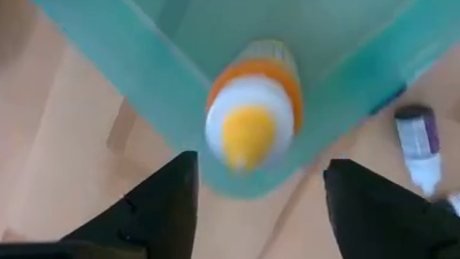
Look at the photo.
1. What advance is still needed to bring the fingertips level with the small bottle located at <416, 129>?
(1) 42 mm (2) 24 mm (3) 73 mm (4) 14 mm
(3)
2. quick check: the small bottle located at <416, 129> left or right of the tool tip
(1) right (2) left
(1)
